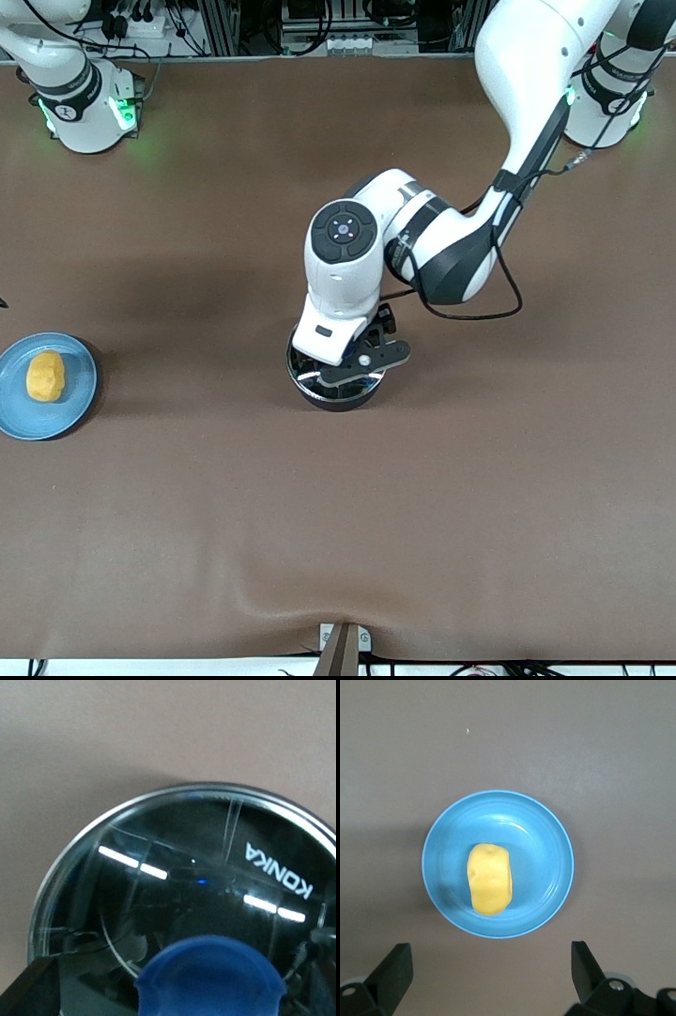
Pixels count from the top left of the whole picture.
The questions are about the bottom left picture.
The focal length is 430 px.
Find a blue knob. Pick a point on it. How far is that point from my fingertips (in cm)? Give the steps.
Where the fingertips would meet: pixel (185, 985), depth: about 16.4 cm
Blue knob: pixel (209, 1012), depth: about 16.0 cm
Forward = object depth - fingertip depth = 16.0 - 16.4 = -0.4 cm
Right of the fingertips: about 0.9 cm
Down from the fingertips: about 0.9 cm
Distance = sqrt(forward^2 + right^2 + down^2) = sqrt((-0.4)^2 + 0.9^2 + 0.9^2) = 1.3 cm
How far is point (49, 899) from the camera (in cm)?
20.3
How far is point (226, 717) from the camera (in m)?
0.274
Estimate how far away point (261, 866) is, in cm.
23.5
